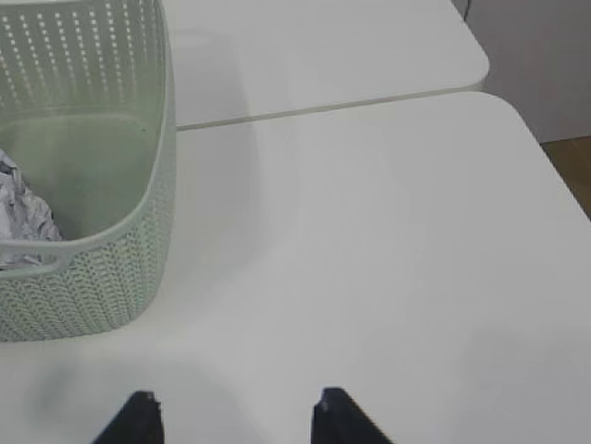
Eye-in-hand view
Q: Would the basket at (87, 289) remain out ahead of the end effector after it moves 0.06 meters forward?
A: yes
Q: So is the basket at (87, 289) left of the fingers, or right of them? Answer in a sentence.
A: I'm going with left.
